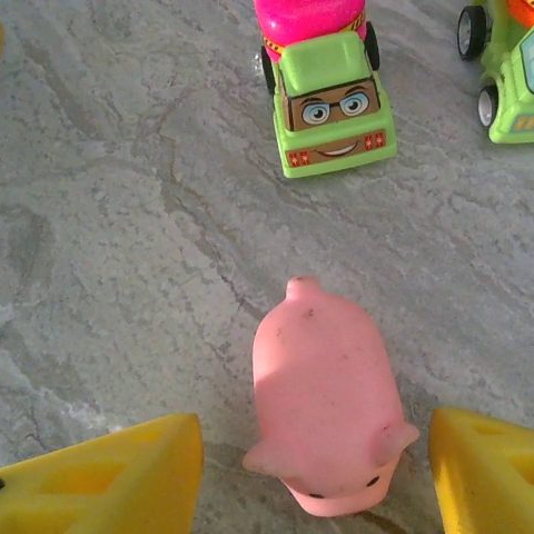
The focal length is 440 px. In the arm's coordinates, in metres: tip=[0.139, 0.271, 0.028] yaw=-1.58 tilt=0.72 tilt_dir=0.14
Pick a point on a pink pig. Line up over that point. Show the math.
Pink pig: pixel (335, 431)
Spot straight below the gripper: (315, 431)
Error right in the picture ~ 0.006 m
Error up in the picture ~ 0.002 m
Picture right, in the arm's axes = (cos(yaw), sin(yaw)) = (cos(-1.58), sin(-1.58)) = (-0.009, -1.000)
Picture up, in the arm's axes = (-sin(yaw), cos(yaw)) = (1.000, -0.009)
Move = error right * picture right + error up * picture up = 0.006 * (-0.009, -1.000) + 0.002 * (1.000, -0.009) = (0.002, -0.006) m
New position = tip + move = (0.139, 0.271) + (0.002, -0.006) = (0.141, 0.265) m
Length of the move = sqrt(0.002**2 + (-0.006)**2) = 0.006 m
Lined up already (within 0.02 m)? 0.006 < 0.02, so yes
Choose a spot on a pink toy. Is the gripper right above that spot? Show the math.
Pink toy: pixel (288, 21)
Spot straight below the gripper: (315, 431)
Error right in the picture ~ -0.002 m
Error up in the picture ~ 0.087 m
Picture right, in the arm's axes = (cos(yaw), sin(yaw)) = (cos(-1.58), sin(-1.58)) = (-0.009, -1.000)
Picture up, in the arm's axes = (-sin(yaw), cos(yaw)) = (1.000, -0.009)
Move = error right * picture right + error up * picture up = -0.002 * (-0.009, -1.000) + 0.087 * (1.000, -0.009) = (0.087, 0.001) m
New position = tip + move = (0.139, 0.271) + (0.087, 0.001) = (0.226, 0.272) m
Length of the move = sqrt(0.087**2 + 0.001**2) = 0.087 m
Lined up (within 0.02 m)? 0.087 >= 0.02, so no
